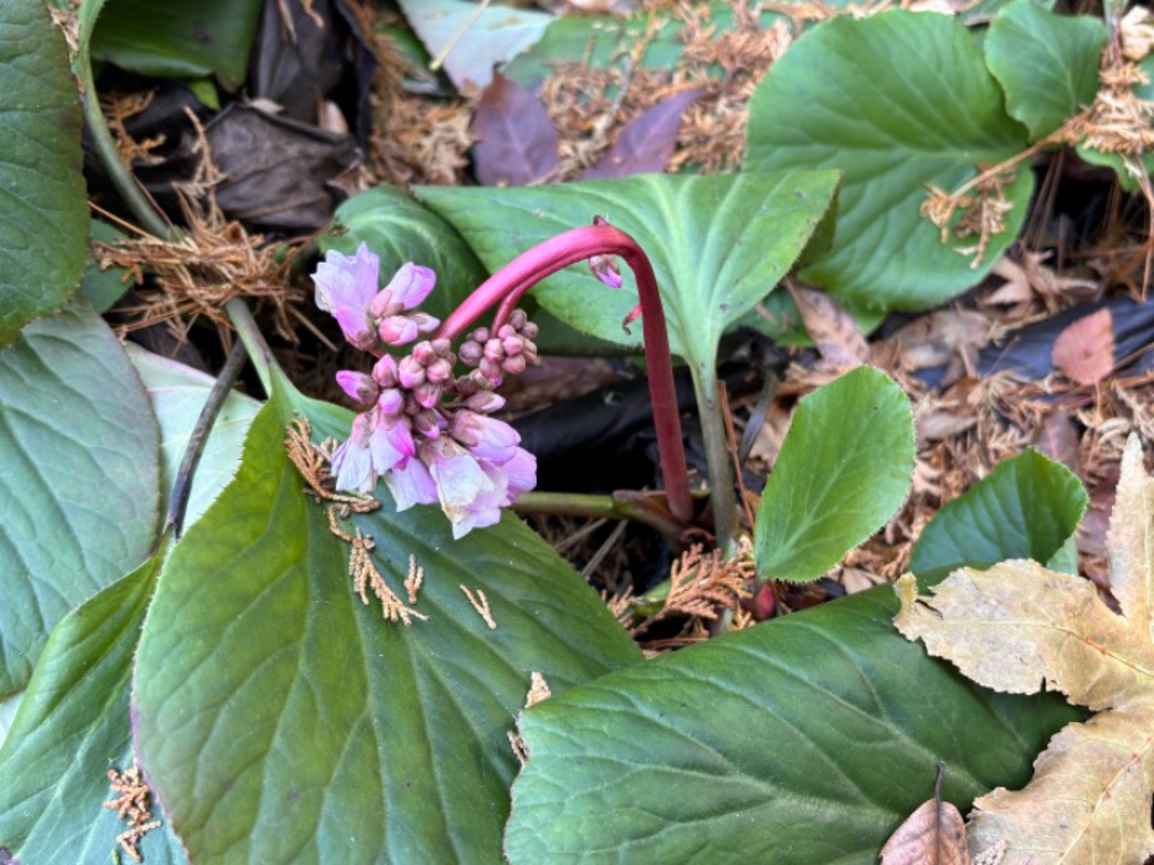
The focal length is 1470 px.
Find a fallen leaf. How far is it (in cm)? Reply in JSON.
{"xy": [645, 140], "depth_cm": 54.7}
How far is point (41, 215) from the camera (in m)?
0.41
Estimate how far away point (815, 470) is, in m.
0.42
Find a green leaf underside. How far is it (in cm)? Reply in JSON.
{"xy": [675, 235], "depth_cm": 46.1}
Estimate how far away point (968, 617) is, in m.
0.39
